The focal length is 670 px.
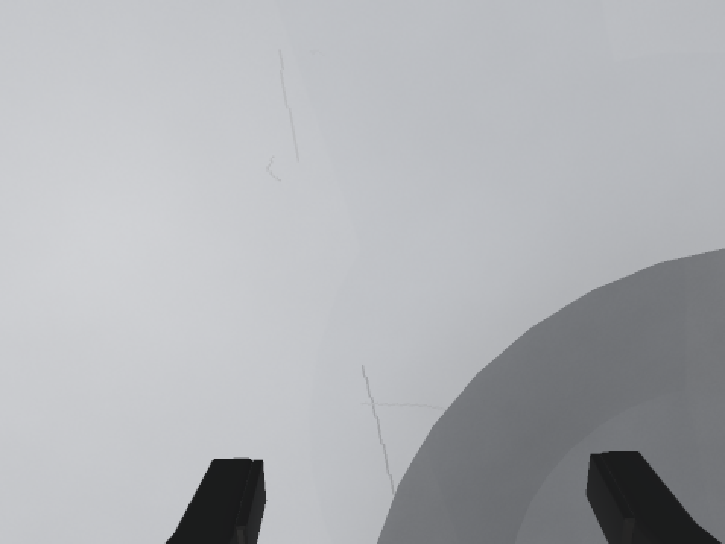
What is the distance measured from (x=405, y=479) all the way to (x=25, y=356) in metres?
0.104

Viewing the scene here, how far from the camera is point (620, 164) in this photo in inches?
6.98

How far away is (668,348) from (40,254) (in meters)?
0.166

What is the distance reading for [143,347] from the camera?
18.0 cm

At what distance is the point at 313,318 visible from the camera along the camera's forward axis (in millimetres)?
181

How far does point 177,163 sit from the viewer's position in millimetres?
170

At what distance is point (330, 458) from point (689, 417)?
0.104m

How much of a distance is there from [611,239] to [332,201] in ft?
0.253

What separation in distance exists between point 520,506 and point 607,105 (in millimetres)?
114

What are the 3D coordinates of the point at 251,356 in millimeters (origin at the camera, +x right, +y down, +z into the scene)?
(-30, 23, 182)

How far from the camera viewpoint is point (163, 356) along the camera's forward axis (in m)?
0.181

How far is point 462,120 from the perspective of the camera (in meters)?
0.172

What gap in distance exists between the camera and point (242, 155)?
170 millimetres

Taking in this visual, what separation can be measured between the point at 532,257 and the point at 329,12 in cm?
8.2

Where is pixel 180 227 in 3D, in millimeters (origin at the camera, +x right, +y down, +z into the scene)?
(-47, -12, 173)

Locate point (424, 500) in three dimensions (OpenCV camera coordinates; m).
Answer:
(0.016, 0.060, 0.177)

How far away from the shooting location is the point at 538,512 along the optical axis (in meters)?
0.194

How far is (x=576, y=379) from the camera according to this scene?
177 mm
